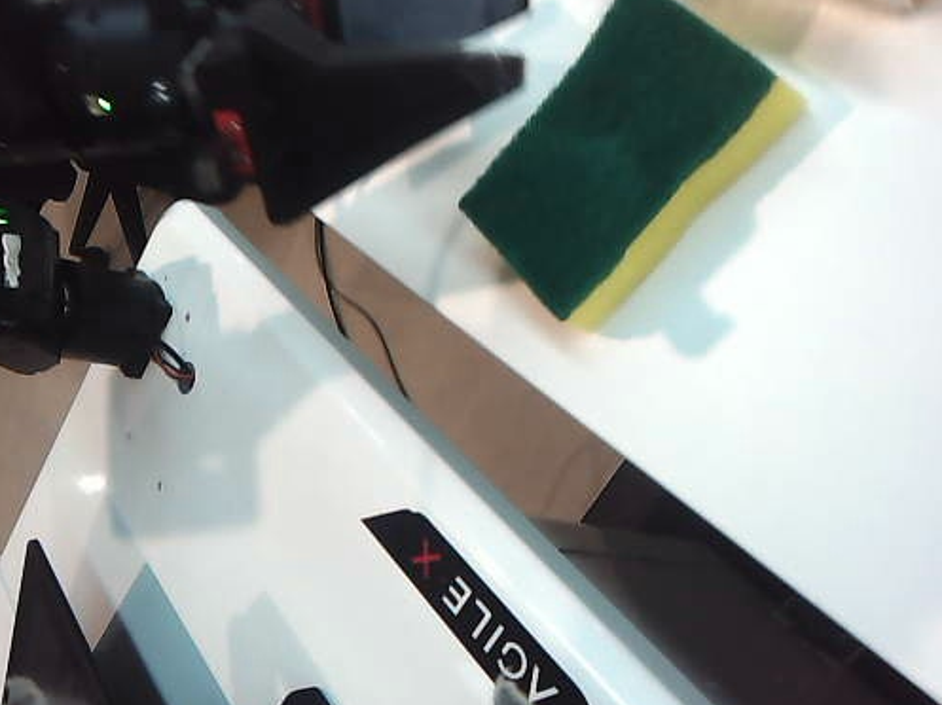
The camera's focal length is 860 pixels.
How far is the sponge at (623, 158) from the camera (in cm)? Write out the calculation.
Physical size ≈ 6.7 cm
Opposite edges: (550, 97), (692, 217)
Size in pixels = √((692 - 550)² + (217 - 97)²) = 186 px
Distance = focal length × physical size / size in pixels = 860 × 6.7 / 186 = 31.0 cm
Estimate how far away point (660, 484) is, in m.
0.301
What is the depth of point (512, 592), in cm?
34.1
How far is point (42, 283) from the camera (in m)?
0.464
